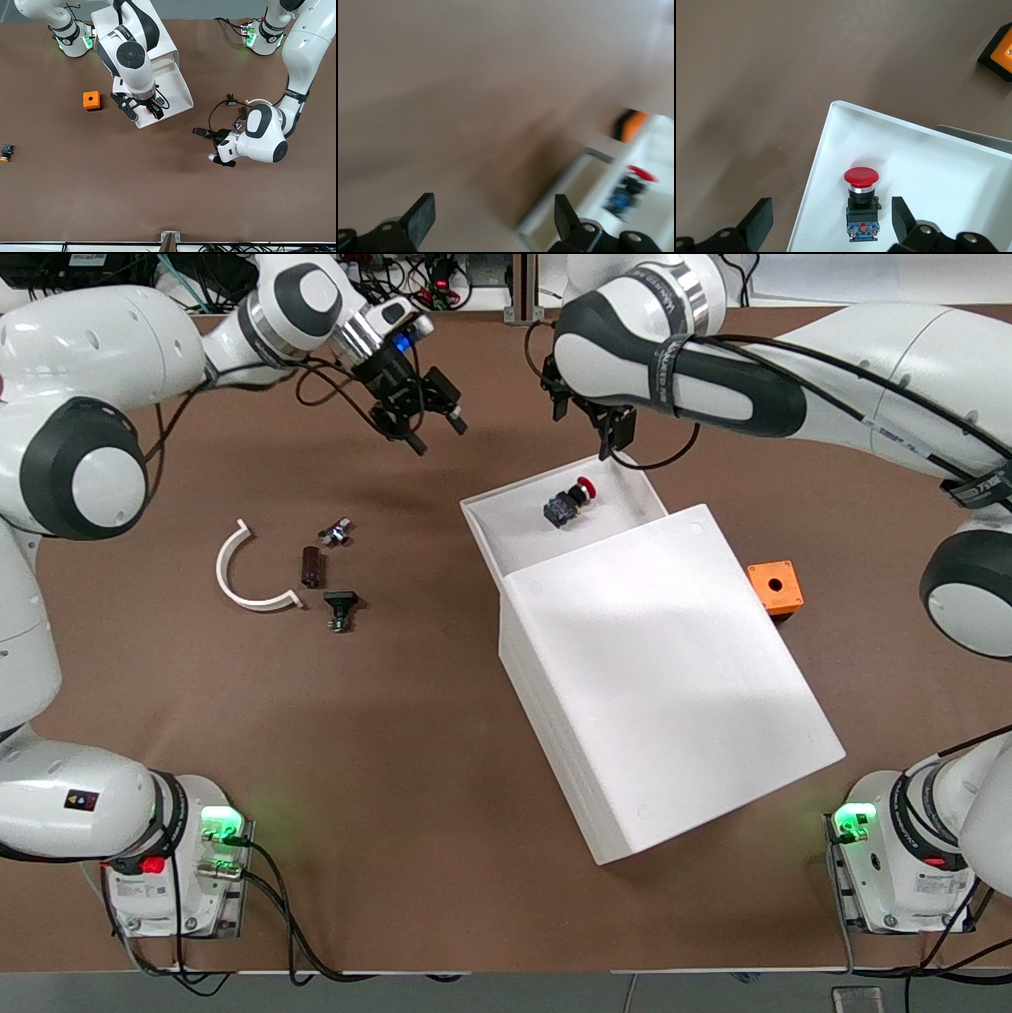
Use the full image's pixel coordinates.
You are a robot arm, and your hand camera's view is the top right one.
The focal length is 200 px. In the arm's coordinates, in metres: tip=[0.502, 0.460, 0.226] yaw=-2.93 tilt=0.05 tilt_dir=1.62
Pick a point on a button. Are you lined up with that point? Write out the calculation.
Button: at (862, 202)
Going straight down, the gripper lands at: (835, 166)
Error right in the image ≈ 0.029 m
Error up in the image ≈ -0.033 m
Image right, in the arm's axes = (cos(yaw), sin(yaw)) = (cos(-2.93), sin(-2.93)) = (-0.978, -0.210)
Image up, in the arm's axes = (-sin(yaw), cos(yaw)) = (0.210, -0.978)
Move = error right × image right + error up × image up = 0.029 × (-0.978, -0.210) + (-0.033) × (0.210, -0.978) = (-0.035, 0.026) m
New position = tip + move = (0.502, 0.460) + (-0.035, 0.026) = (0.467, 0.486) m
Length of the move = √((-0.035)² + 0.026²) = 0.044 m
Lined up (within 0.02 m)? 0.044 ≥ 0.02, so no
